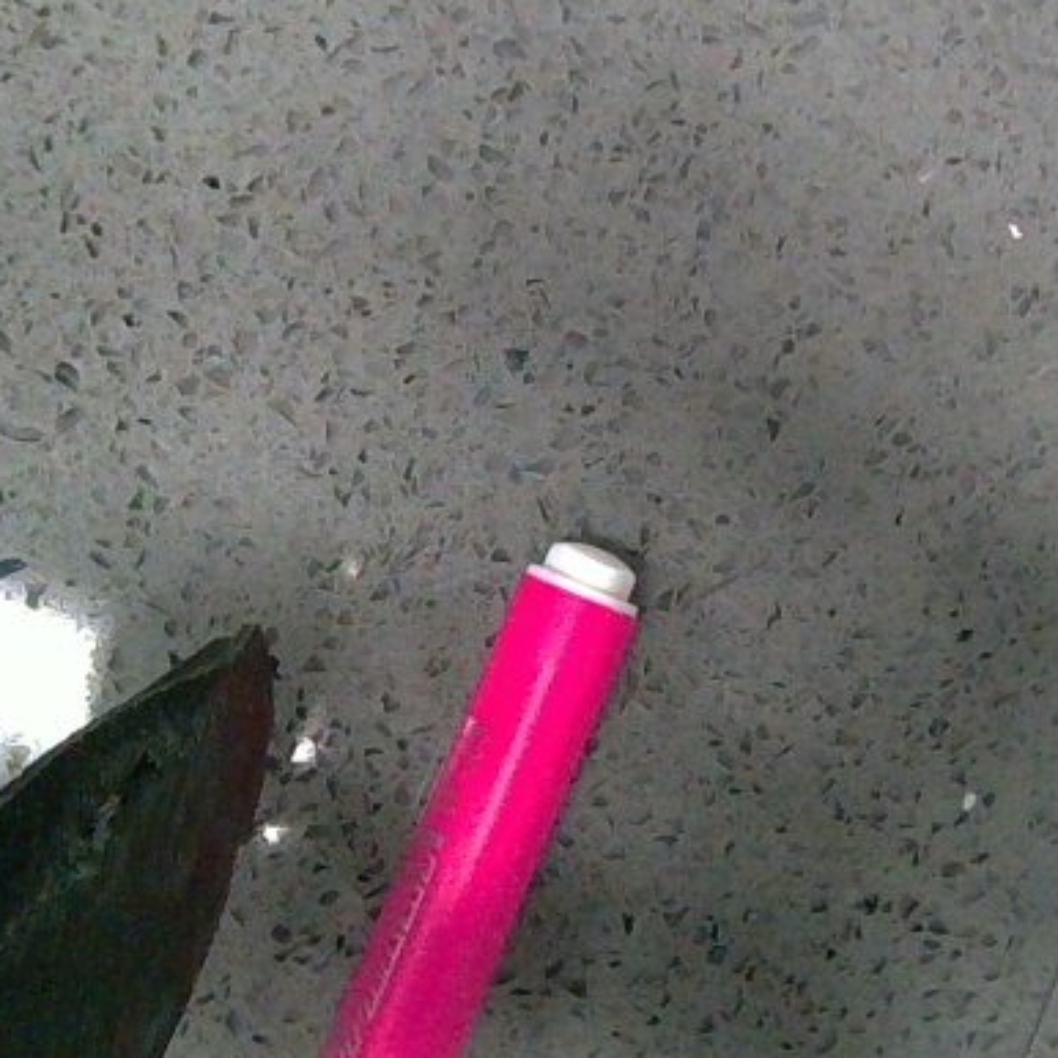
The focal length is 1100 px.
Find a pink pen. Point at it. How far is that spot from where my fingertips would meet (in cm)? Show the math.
Where the fingertips would meet: at (711, 688), depth ≈ 10.0 cm
Pink pen: at (420, 979), depth ≈ 11.9 cm
Forward = object depth - fingertip depth = 11.9 - 10.0 = 1.9 cm
Right of the fingertips ≈ -3.0 cm
Down from the fingertips ≈ 3.6 cm
Straight-line distance = √(forward² + right² + down²) = √(1.9² + (-3.0)² + 3.6²) = 5.1 cm
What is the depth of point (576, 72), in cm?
14.2
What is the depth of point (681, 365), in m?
0.142
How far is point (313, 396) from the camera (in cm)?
13.0
